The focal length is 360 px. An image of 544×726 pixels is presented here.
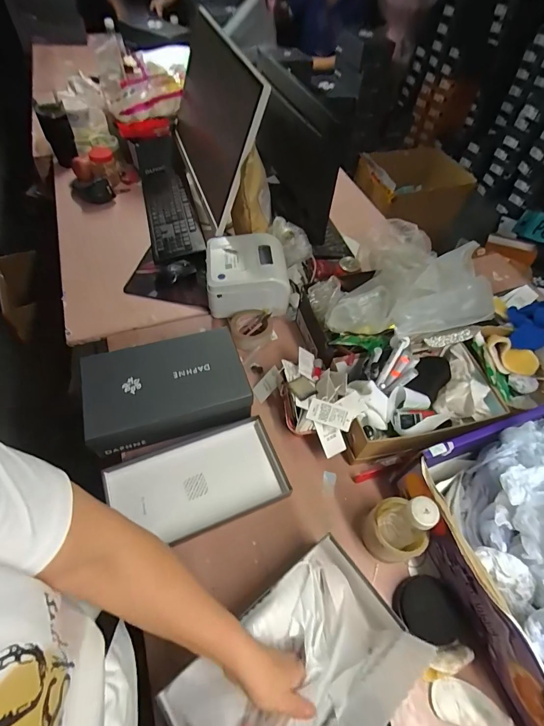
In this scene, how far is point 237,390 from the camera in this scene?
2.201 feet

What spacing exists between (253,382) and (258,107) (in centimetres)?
58.2

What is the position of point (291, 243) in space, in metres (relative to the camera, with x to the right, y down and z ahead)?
(0.054, -0.324, 0.967)

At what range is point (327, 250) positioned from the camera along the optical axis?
3.357ft

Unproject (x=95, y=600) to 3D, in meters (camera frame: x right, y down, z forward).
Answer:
(-0.163, 0.220, 0.330)

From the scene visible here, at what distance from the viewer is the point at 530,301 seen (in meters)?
0.894

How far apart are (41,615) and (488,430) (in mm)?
624

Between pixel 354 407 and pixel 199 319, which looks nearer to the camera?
pixel 354 407

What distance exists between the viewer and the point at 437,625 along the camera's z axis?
551mm

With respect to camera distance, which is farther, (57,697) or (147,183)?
(147,183)

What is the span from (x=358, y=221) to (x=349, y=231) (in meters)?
0.047

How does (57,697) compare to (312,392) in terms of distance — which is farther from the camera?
(312,392)

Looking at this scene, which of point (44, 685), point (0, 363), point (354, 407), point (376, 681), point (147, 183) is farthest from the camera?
point (0, 363)

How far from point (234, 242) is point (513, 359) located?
2.238 feet

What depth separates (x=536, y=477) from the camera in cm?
53.7

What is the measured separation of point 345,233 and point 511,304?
50.3cm

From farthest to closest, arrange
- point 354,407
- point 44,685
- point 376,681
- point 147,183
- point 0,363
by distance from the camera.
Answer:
point 0,363 > point 147,183 > point 354,407 > point 376,681 > point 44,685

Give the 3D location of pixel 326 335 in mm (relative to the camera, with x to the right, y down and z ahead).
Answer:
(119, -60, 769)

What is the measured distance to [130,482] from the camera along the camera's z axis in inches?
24.84

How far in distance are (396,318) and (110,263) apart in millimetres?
831

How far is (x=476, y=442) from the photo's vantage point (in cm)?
59.2

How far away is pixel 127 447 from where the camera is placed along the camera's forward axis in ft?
2.196

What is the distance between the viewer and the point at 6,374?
1941 mm
